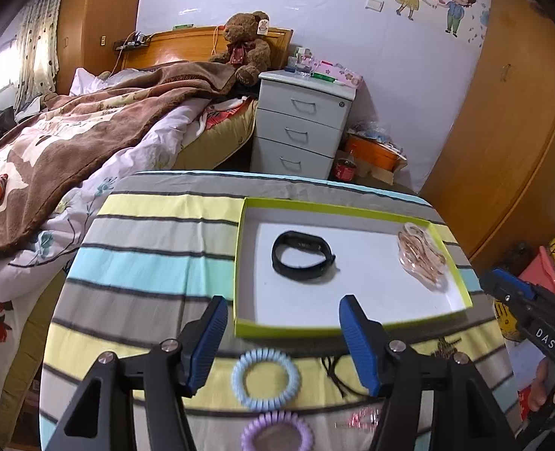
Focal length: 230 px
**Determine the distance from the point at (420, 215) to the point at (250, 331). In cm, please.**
35.7 cm

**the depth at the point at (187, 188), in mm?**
306 mm

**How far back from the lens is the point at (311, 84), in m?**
0.790 m

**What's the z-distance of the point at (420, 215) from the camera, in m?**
0.362 m

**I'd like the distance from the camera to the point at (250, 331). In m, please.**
0.164 m

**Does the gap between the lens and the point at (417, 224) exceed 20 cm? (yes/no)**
Yes

